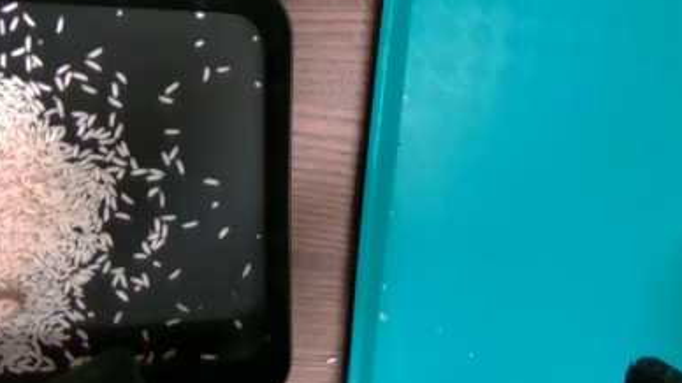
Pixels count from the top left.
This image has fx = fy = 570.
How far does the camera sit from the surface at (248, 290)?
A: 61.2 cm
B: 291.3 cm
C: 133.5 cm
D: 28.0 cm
D: 28.0 cm
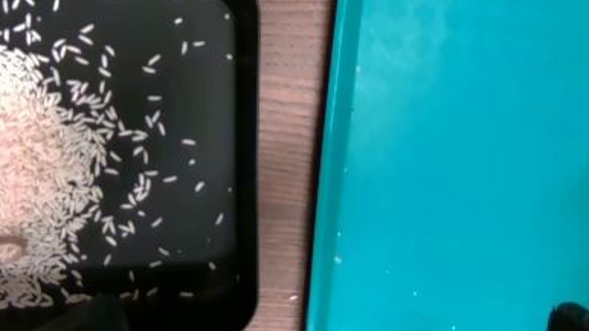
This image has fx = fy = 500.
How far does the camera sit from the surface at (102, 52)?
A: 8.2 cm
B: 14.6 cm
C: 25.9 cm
C: 25.9 cm
